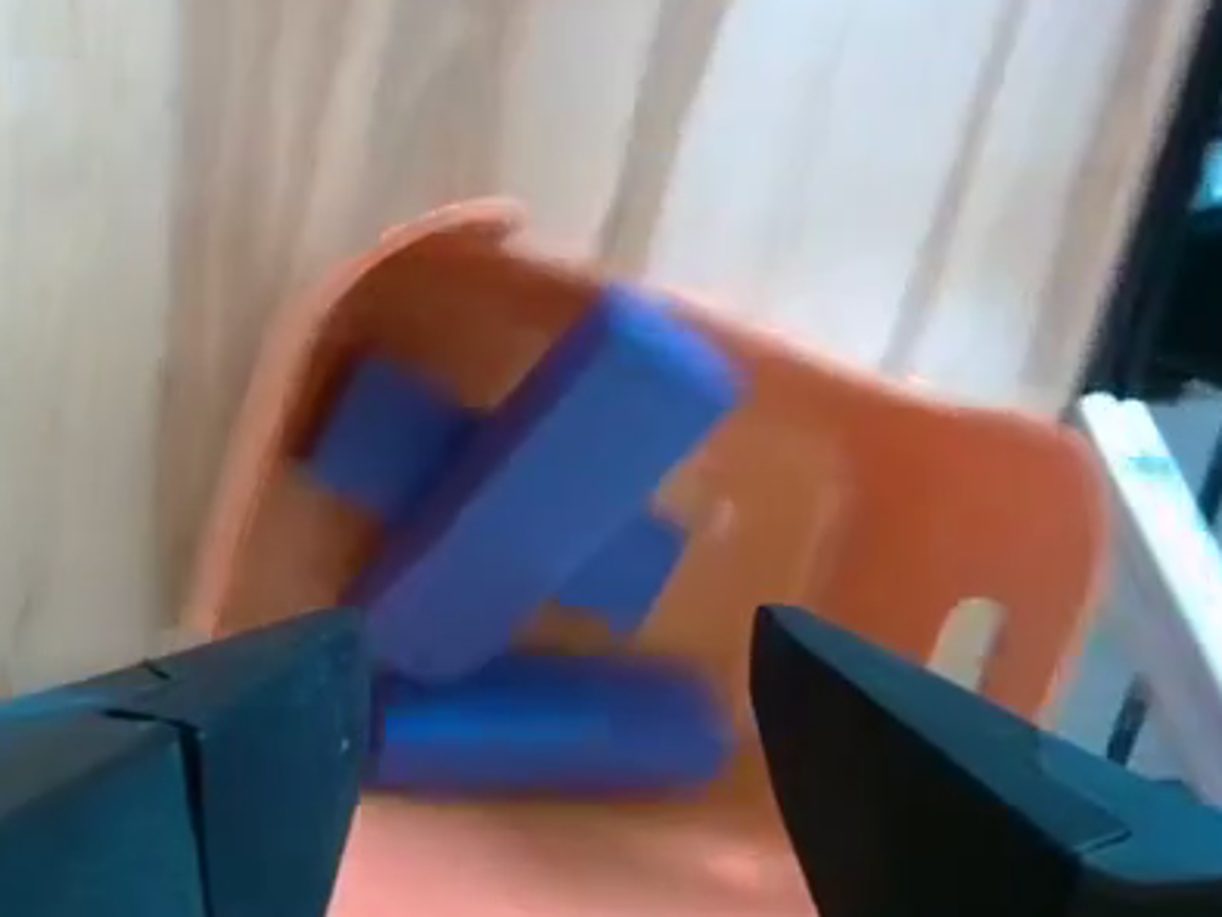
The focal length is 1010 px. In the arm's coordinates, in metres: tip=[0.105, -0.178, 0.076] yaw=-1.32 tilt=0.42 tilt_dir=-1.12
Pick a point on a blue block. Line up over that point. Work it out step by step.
Blue block: pixel (623, 396)
Going straight down, the gripper lands at: (366, 491)
Offset right in the picture ≈ 0.035 m
Offset up in the picture ≈ 0.018 m
Picture right, in the arm's axes = (cos(yaw), sin(yaw)) = (cos(-1.32), sin(-1.32)) = (0.248, -0.969)
Picture up, in the arm's axes = (-sin(yaw), cos(yaw)) = (0.969, 0.248)
Move = offset right × picture right + offset up × picture up = 0.035 × (0.248, -0.969) + 0.018 × (0.969, 0.248) = (0.026, -0.029) m
New position = tip + move = (0.105, -0.178) + (0.026, -0.029) = (0.131, -0.207) m
Distance to move = √(0.026² + (-0.029)²) = 0.039 m
Lined up before moving (within 0.02 m)? 0.039 ≥ 0.02, so no
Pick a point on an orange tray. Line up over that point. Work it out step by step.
Orange tray: pixel (872, 502)
Going straight down, the gripper lands at: (366, 491)
Offset right in the picture ≈ 0.105 m
Offset up in the picture ≈ -0.012 m
Picture right, in the arm's axes = (cos(yaw), sin(yaw)) = (cos(-1.32), sin(-1.32)) = (0.248, -0.969)
Picture up, in the arm's axes = (-sin(yaw), cos(yaw)) = (0.969, 0.248)
Move = offset right × picture right + offset up × picture up = 0.105 × (0.248, -0.969) + (-0.012) × (0.969, 0.248) = (0.014, -0.105) m
New position = tip + move = (0.105, -0.178) + (0.014, -0.105) = (0.119, -0.283) m
Distance to move = √(0.014² + (-0.105)²) = 0.106 m
Lined up before moving (within 0.02 m)? 0.106 ≥ 0.02, so no
